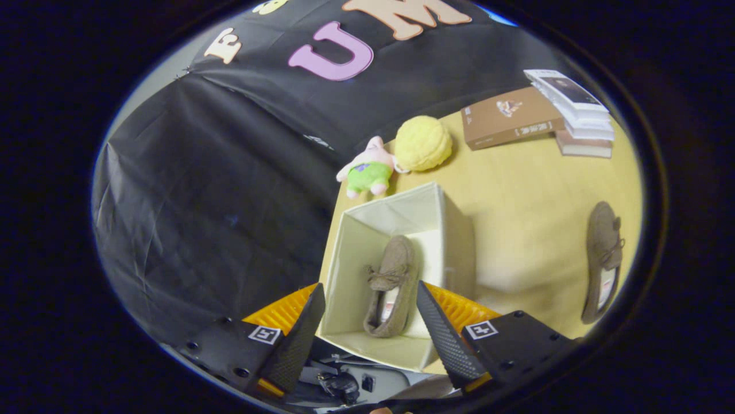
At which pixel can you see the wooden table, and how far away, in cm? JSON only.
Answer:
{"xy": [529, 189], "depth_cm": 27.3}

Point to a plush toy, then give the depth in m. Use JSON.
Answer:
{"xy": [369, 168], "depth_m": 0.547}

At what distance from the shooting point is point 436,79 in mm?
515

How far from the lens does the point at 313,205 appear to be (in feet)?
3.161

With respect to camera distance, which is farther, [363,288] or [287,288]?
[287,288]

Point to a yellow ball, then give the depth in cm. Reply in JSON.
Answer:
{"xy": [422, 143], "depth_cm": 41.5}

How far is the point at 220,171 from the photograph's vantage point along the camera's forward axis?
602 mm

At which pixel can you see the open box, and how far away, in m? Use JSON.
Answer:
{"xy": [453, 241], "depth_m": 0.221}

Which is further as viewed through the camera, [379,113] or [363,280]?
[379,113]

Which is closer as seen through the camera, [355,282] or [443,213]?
[443,213]

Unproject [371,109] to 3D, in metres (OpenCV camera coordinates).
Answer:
(-0.005, -0.542, 0.732)

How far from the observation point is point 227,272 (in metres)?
0.561

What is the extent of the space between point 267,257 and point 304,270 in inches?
8.09

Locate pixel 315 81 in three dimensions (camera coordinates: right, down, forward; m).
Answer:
(-0.248, -0.662, 0.598)

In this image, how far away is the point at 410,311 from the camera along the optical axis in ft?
1.088

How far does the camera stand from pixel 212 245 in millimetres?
541

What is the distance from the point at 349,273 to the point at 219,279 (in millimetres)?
616

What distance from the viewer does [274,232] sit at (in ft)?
2.573

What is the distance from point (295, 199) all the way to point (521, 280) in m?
0.945

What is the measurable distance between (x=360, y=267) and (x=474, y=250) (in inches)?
9.02

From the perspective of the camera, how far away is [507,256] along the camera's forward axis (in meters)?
0.263
